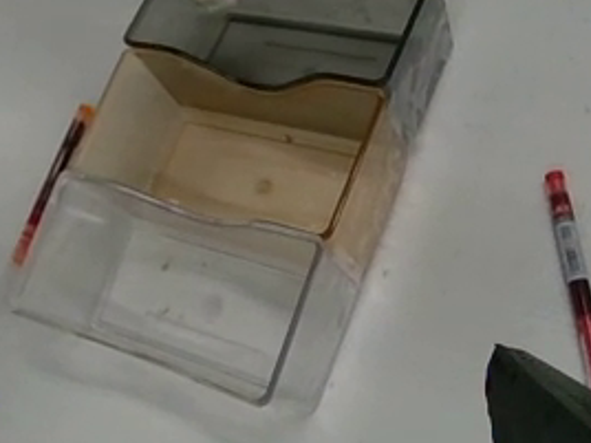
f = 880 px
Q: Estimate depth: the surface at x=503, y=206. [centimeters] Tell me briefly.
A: The depth of the surface at x=503, y=206 is 44.0 cm.
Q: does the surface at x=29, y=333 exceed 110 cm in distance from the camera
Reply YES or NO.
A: NO
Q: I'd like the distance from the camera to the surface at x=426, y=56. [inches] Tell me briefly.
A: The z-distance from the camera to the surface at x=426, y=56 is 17.7 in.
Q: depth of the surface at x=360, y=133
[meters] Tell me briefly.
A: From the viewpoint of this photo, the surface at x=360, y=133 is 0.466 m away.
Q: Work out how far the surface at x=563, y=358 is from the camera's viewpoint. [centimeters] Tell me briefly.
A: The surface at x=563, y=358 appears at a camera distance of 40.1 cm.
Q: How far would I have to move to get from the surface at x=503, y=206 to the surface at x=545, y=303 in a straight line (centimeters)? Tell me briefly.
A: From the surface at x=503, y=206 to the surface at x=545, y=303 it is 5.5 cm.
